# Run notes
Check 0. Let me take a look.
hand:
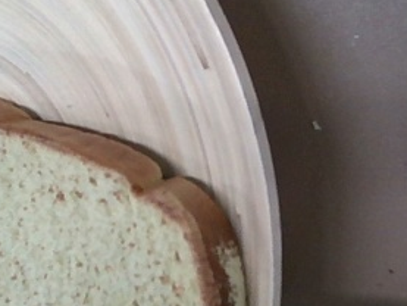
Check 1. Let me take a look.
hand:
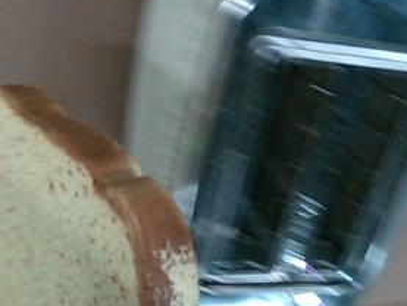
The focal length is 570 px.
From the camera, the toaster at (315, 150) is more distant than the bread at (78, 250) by 14 cm.
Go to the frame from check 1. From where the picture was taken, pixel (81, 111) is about 46 cm away.
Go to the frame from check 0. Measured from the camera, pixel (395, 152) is 18 cm away.
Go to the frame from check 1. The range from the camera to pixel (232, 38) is 27 cm.
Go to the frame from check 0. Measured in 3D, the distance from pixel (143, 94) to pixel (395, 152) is 8 cm.
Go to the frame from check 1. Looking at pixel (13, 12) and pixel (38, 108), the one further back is pixel (13, 12).
